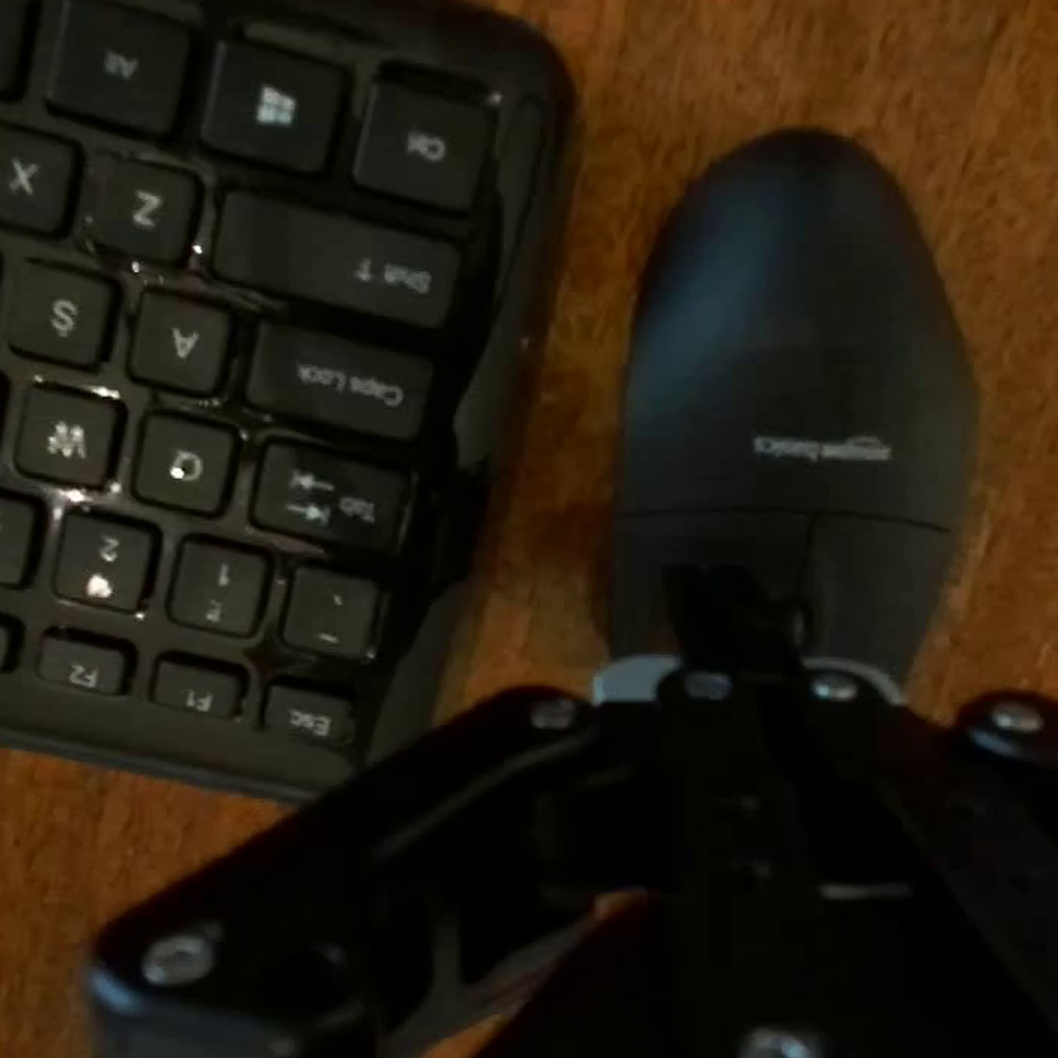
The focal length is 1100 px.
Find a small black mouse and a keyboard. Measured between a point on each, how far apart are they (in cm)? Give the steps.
Small black mouse: at (796, 425), depth ≈ 17.5 cm
Keyboard: at (41, 270), depth ≈ 17.1 cm
Offset across the image ≈ 12.0 cm
Depth offset = 17.5 - 17.1 = 0.4 cm
Distance = √(offset across the image² + depth offset²) = √(12.0² + 0.4²) = 12.0 cm
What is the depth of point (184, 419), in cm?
17.7
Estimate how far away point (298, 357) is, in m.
0.176
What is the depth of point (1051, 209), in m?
0.198
